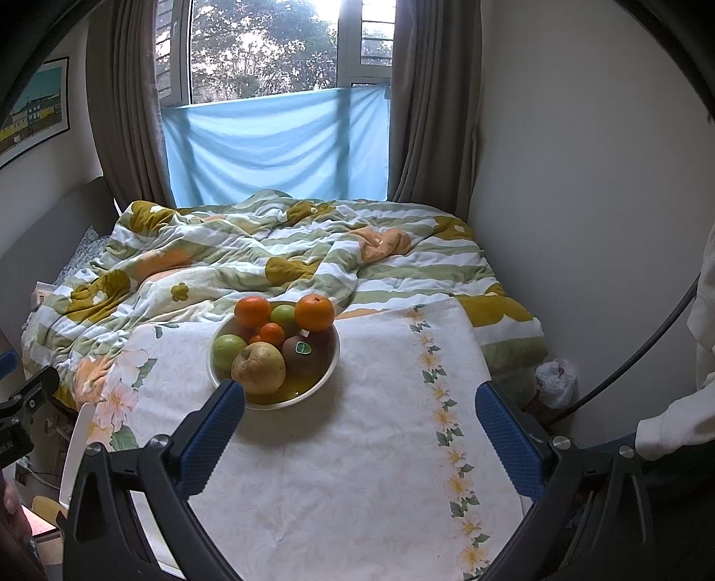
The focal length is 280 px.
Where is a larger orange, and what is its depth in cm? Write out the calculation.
Position in the image: (313, 313)
Edges: (294, 313), (334, 313)
Size in pixels = 334 − 294 = 40 px
Real size ≈ 5.8 cm
Depth = focal length × real size / size in pixels = 280 × 5.8 / 40 = 40.6 cm
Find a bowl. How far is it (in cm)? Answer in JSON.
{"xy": [296, 388], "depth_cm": 35.8}
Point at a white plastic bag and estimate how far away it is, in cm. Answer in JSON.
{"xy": [554, 376], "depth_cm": 66.0}
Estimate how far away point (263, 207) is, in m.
1.15
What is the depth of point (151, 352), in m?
0.39
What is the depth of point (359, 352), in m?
0.42
